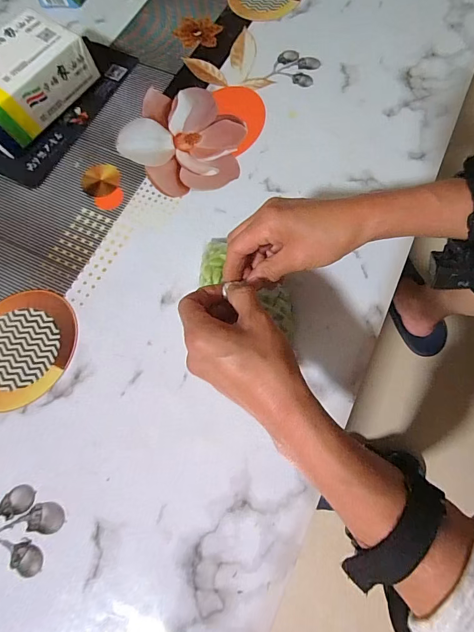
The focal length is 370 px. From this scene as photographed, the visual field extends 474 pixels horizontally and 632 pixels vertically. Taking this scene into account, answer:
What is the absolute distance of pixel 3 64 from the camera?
43.4 cm

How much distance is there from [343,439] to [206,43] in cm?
55.8

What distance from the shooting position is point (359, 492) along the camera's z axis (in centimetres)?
22.2

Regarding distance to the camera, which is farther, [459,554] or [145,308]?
[145,308]

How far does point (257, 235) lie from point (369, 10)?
0.48 meters

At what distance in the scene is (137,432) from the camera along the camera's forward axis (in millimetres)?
385

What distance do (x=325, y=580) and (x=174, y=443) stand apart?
56.5 centimetres

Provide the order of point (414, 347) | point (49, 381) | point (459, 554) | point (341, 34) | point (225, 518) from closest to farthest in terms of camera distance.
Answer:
point (459, 554) < point (225, 518) < point (49, 381) < point (341, 34) < point (414, 347)

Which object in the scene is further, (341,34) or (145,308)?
(341,34)

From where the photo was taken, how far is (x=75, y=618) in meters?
0.36

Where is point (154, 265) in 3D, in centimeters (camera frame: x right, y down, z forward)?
(-8.6, -6.3, 42.2)

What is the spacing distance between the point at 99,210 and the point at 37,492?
0.29m

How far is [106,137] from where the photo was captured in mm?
481

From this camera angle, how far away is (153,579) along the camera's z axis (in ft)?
1.15

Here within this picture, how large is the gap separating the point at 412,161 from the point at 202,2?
0.42m

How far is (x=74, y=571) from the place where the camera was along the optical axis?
0.37 metres

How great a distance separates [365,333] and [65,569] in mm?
336

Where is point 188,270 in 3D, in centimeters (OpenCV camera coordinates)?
(-4.8, -5.7, 41.4)

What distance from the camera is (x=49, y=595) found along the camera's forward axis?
367 millimetres

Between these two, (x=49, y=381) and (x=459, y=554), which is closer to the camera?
(x=459, y=554)

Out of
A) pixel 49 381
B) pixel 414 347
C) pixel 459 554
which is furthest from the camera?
pixel 414 347

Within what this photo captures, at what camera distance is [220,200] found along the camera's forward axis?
430 mm

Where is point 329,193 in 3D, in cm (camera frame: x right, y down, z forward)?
(11.4, -15.1, 41.3)
